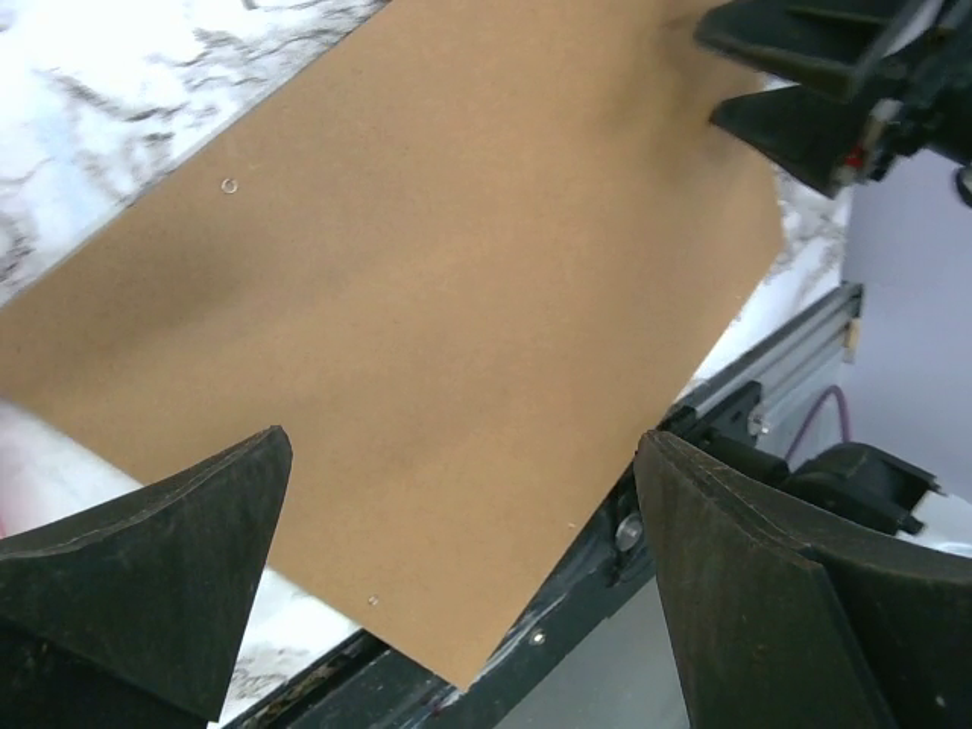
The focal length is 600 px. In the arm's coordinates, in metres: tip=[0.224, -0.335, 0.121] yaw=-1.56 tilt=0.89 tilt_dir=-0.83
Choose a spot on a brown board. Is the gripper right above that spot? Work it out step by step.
Brown board: at (488, 239)
Where the gripper would land: (285, 355)
Error right in the picture ≈ 0.098 m
Error up in the picture ≈ 0.035 m
Picture right, in the arm's axes = (cos(yaw), sin(yaw)) = (cos(-1.56), sin(-1.56)) = (0.011, -1.000)
Picture up, in the arm's axes = (-sin(yaw), cos(yaw)) = (1.000, 0.011)
Move = error right × picture right + error up × picture up = 0.098 × (0.011, -1.000) + 0.035 × (1.000, 0.011) = (0.036, -0.098) m
Target = tip + move = (0.224, -0.335) + (0.036, -0.098) = (0.260, -0.433) m
Length of the move = √(0.036² + (-0.098)²) = 0.104 m
Lined up (within 0.02 m)? 0.104 ≥ 0.02, so no
